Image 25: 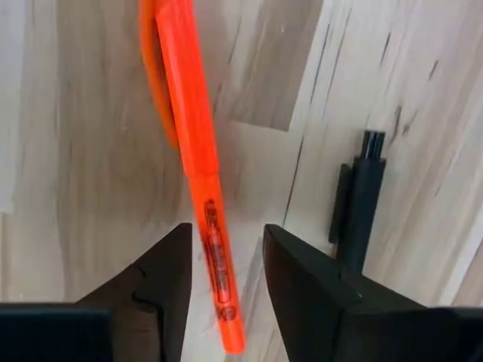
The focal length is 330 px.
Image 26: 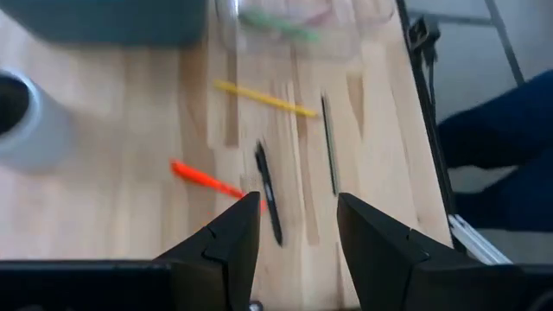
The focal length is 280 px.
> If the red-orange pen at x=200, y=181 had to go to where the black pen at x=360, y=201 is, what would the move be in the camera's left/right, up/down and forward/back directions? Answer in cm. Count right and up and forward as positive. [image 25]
5.5, -0.7, 1.3
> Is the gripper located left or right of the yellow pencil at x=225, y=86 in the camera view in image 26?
right
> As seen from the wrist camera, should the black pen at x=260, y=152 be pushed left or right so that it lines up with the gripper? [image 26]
right
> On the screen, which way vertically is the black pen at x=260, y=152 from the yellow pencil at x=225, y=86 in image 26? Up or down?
down
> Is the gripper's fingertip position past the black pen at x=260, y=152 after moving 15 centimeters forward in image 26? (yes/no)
no
